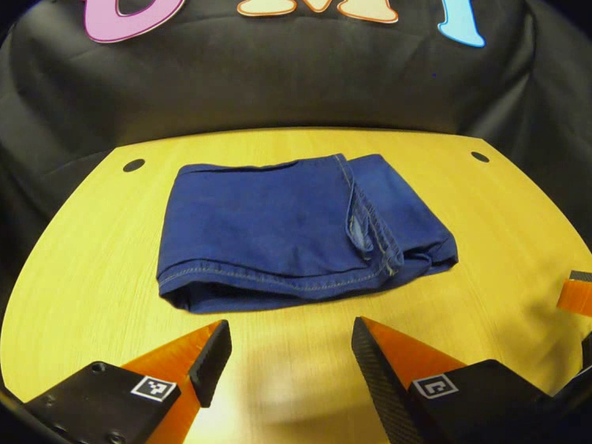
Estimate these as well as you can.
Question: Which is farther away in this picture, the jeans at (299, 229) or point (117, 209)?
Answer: point (117, 209)

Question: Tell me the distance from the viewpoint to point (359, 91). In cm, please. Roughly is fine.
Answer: 46

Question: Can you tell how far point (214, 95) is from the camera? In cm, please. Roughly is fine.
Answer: 44

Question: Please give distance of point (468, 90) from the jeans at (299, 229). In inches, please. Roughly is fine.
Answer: 24

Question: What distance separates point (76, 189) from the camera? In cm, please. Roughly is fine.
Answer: 38

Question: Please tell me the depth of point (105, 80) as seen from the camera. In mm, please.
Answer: 349

